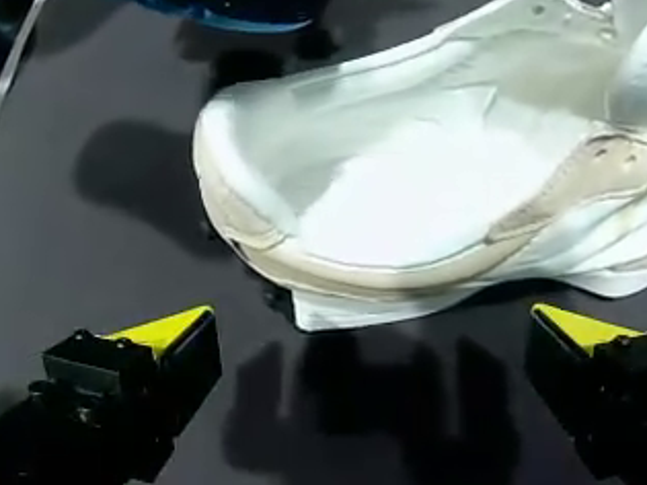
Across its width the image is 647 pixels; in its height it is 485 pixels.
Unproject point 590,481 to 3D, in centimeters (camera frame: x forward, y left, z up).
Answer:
(16.1, -12.2, -12.6)

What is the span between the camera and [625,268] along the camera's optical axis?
0.154 metres

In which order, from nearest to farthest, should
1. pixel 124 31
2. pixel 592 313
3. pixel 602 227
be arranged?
pixel 602 227 → pixel 592 313 → pixel 124 31

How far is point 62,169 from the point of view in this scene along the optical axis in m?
0.274

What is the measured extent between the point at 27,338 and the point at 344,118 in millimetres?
258

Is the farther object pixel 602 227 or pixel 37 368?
pixel 37 368

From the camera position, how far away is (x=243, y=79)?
10.29 inches

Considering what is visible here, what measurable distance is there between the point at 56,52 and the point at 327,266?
14.07 inches

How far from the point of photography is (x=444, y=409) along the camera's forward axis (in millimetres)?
188

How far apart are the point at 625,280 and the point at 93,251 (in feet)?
0.965

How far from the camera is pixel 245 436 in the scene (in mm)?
203

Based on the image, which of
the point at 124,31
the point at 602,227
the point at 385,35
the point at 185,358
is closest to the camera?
the point at 185,358

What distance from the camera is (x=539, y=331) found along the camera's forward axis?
0.108 metres

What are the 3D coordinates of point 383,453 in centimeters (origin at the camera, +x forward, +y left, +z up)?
(18.8, -2.5, -10.1)

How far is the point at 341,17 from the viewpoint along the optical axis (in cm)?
26.0

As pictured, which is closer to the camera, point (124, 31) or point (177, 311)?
point (177, 311)

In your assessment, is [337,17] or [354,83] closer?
[354,83]

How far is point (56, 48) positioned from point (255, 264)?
34.1 cm

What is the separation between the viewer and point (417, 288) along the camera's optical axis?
135 millimetres

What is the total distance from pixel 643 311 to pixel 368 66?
0.592 feet

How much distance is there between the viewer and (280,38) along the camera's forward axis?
0.868 ft

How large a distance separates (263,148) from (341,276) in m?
0.044

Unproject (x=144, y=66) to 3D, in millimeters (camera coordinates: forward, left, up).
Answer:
(284, 136, 123)
